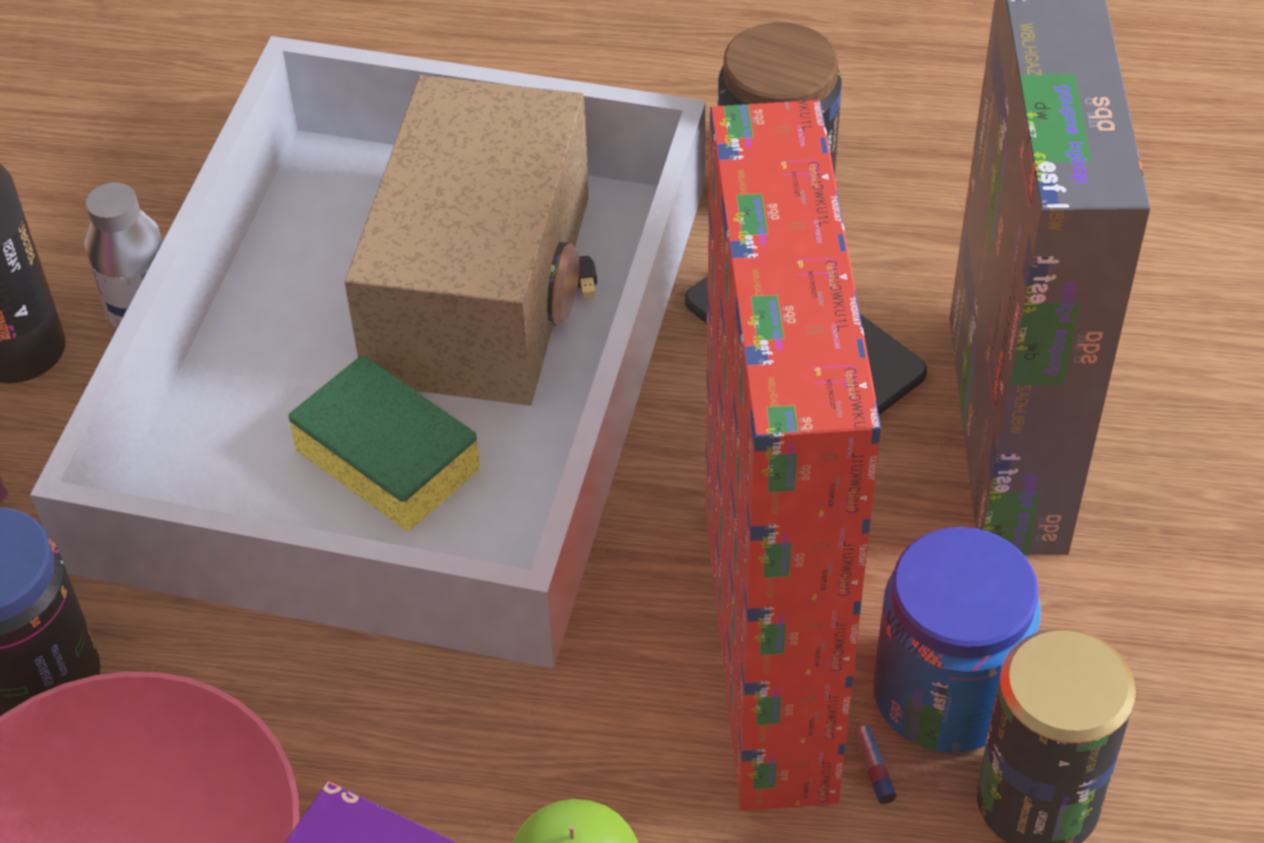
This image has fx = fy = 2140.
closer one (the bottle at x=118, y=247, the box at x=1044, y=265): the box
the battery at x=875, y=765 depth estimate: 45.5 inches
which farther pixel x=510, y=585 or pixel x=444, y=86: pixel x=444, y=86
